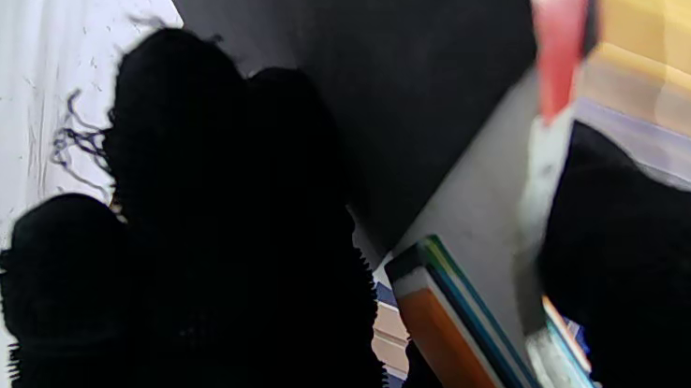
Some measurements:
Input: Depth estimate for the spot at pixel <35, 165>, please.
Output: 32.4 cm
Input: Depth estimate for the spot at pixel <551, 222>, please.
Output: 7.7 cm
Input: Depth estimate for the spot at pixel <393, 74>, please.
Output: 8.1 cm
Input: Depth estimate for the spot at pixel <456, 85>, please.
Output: 7.1 cm
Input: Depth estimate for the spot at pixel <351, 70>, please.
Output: 8.9 cm
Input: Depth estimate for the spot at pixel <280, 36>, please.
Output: 10.8 cm
